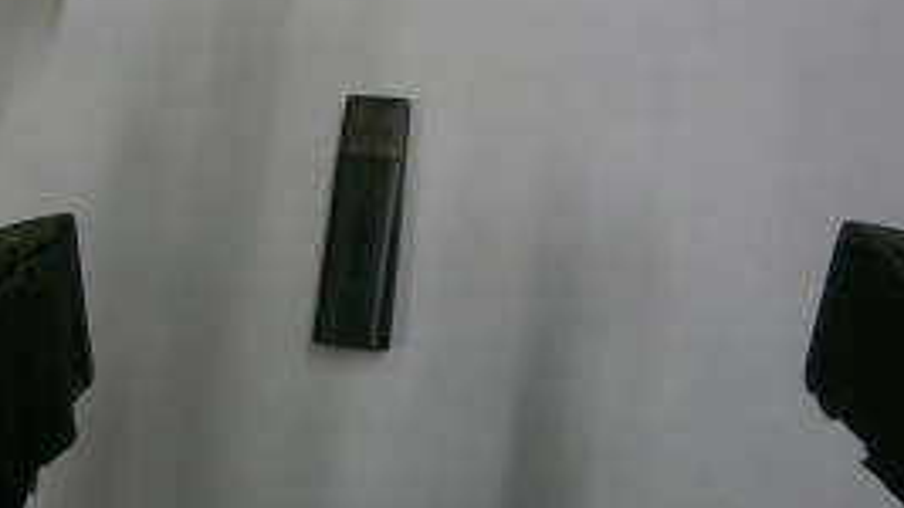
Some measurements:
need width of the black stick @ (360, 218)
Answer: 1.7cm
